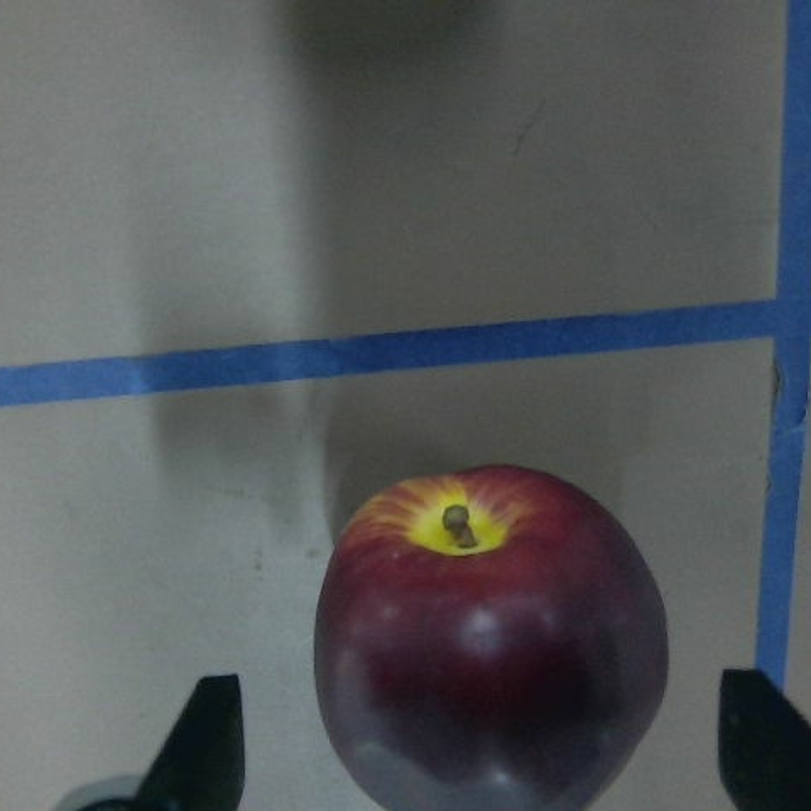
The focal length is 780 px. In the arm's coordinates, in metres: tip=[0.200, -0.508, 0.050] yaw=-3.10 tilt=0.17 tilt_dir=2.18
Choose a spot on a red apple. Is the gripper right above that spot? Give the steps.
Red apple: at (490, 637)
Going straight down, the gripper lands at: (475, 689)
Gap right in the image: about 0.003 m
Gap up in the image: about 0.013 m
Image right, in the arm's axes = (cos(yaw), sin(yaw)) = (cos(-3.10), sin(-3.10)) = (-0.999, -0.042)
Image up, in the arm's axes = (-sin(yaw), cos(yaw)) = (0.042, -0.999)
Move = gap right * image right + gap up * image up = 0.003 * (-0.999, -0.042) + 0.013 * (0.042, -0.999) = (-0.002, -0.013) m
Goal = tip + move = (0.200, -0.508) + (-0.002, -0.013) = (0.198, -0.521) m
Length of the move = sqrt((-0.002)^2 + (-0.013)^2) = 0.013 m
Lined up (within 0.02 m)? 0.013 < 0.02, so yes
